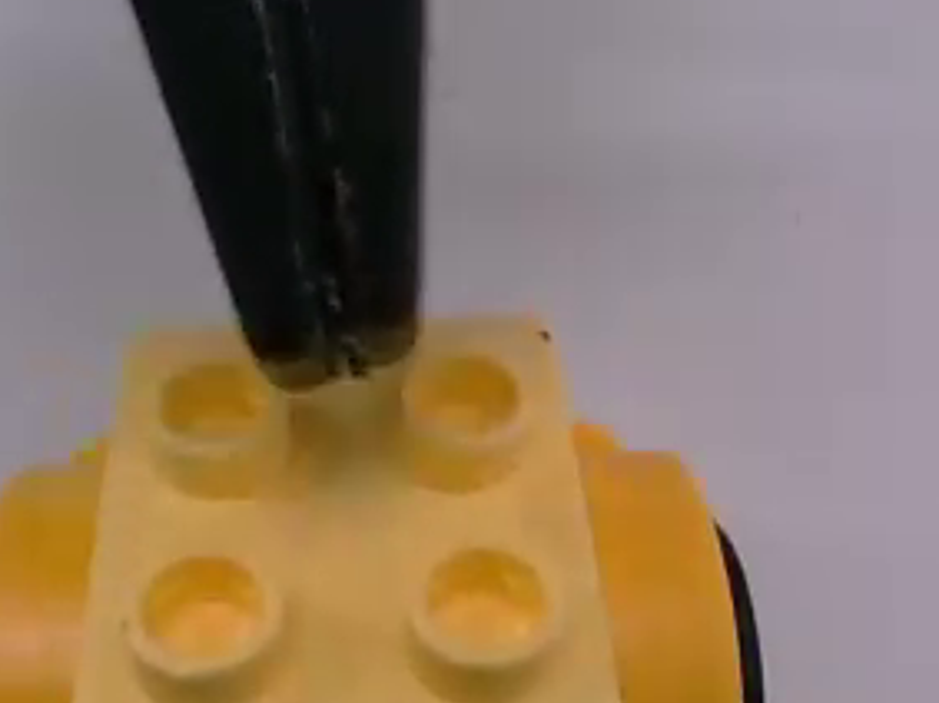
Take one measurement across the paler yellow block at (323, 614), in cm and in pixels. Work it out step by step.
Actual size ≈ 3.3 cm
Edges: (88, 619), (605, 609)
Apparent size = √((605 - 88)² + (619 - 609)²) = 517 px
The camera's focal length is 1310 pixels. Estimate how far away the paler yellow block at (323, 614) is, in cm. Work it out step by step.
Depth = focal length × actual size / apparent size = 1310 × 3.3 / 517 = 8.4 cm
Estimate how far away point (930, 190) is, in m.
0.169
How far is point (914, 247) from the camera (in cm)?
16.2
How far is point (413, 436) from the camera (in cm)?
8.7
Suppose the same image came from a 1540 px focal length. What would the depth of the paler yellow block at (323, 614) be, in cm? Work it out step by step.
Depth = focal length × actual size / apparent size = 1540 × 3.3 / 517 = 9.8 cm
